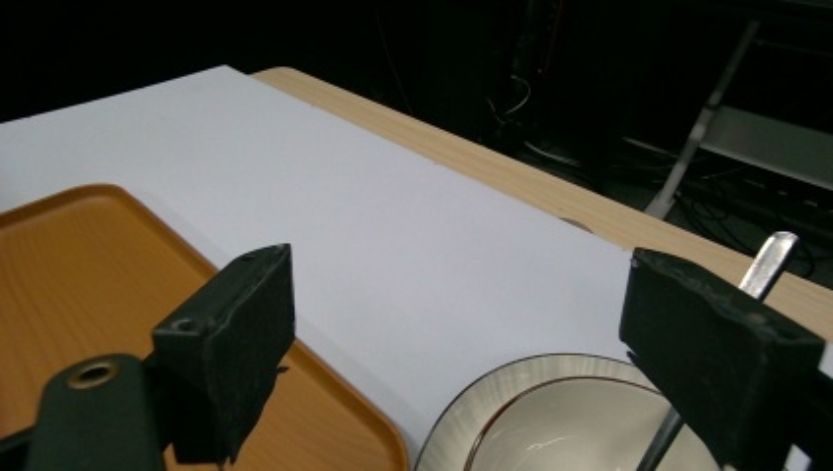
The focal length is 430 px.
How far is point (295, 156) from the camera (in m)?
0.45
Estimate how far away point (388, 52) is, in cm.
141.7
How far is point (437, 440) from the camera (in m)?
0.21
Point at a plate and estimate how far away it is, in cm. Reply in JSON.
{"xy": [545, 399], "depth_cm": 17.6}
